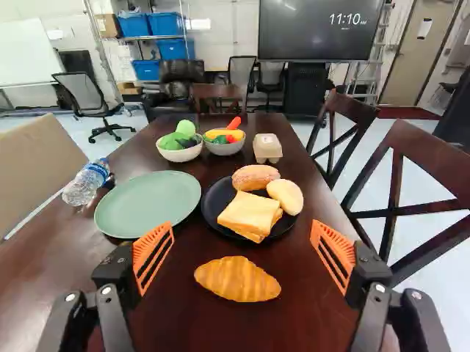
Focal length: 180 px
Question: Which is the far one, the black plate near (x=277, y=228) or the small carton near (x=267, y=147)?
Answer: Probably the small carton.

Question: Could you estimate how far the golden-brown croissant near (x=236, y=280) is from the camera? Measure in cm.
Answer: The depth is 26.9 cm.

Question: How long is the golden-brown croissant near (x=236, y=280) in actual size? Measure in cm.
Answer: Maybe 13.3 cm.

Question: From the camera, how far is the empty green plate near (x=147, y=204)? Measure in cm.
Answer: The empty green plate near (x=147, y=204) sits about 45.0 cm away.

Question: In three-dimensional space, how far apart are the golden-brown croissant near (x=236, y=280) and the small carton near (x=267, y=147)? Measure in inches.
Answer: ~17.2 in

